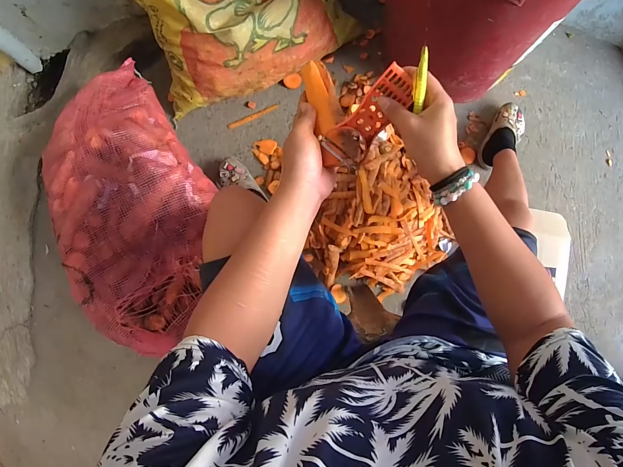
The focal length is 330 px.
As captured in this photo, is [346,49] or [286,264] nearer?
[286,264]

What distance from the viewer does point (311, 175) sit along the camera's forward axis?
1.130 feet

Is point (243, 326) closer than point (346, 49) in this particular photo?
Yes

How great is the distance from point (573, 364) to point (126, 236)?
2.365ft

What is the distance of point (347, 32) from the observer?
798 millimetres

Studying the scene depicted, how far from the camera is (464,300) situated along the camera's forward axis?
0.414 m

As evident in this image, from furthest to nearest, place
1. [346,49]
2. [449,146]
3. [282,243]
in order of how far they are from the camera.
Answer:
[346,49] → [282,243] → [449,146]

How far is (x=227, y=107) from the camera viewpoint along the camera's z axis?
87.3cm

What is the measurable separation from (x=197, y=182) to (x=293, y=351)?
495 millimetres

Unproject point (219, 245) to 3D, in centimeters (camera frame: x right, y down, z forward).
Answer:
(-10.5, 1.4, 37.1)

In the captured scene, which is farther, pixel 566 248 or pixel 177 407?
pixel 566 248

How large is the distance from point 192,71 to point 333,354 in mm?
702

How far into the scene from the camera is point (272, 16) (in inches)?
23.92

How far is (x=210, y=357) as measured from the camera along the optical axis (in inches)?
10.97

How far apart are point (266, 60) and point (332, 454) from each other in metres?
0.760

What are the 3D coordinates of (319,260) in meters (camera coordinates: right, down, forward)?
(0.019, 0.067, 0.824)

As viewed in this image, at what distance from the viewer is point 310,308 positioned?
39.3cm

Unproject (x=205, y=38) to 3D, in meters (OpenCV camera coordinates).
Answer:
(-0.239, -0.428, 0.619)

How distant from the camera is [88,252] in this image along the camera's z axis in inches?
23.51

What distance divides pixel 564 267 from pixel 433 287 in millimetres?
542

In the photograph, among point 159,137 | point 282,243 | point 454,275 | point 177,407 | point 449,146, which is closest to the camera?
point 177,407

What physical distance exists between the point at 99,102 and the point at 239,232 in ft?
1.829

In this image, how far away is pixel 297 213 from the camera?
0.345 meters
